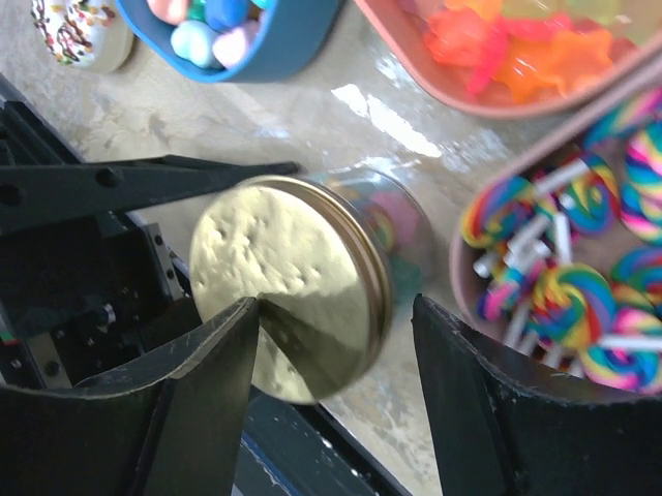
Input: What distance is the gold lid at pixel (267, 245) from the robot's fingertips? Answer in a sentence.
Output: The distance separating the gold lid from the fingertips is 0.033 m.
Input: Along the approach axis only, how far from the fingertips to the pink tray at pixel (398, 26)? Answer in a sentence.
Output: In the pointing direction, the distance still to close between the jaws and the pink tray at pixel (398, 26) is 0.055 m.
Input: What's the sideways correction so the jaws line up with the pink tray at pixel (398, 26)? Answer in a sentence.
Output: The horizontal offset in the image from the tool tip to the pink tray at pixel (398, 26) is 0.020 m to the right.
